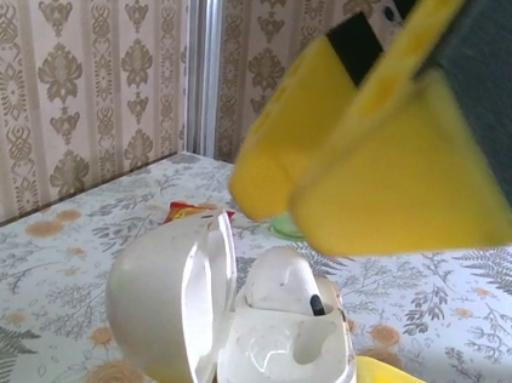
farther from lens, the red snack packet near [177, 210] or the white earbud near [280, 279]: red snack packet
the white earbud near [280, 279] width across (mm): 13
